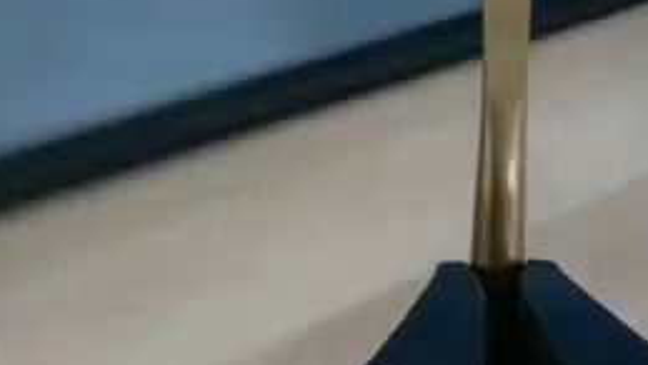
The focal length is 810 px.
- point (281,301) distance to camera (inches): 13
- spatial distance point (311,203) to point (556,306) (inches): 11
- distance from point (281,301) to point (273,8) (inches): 54
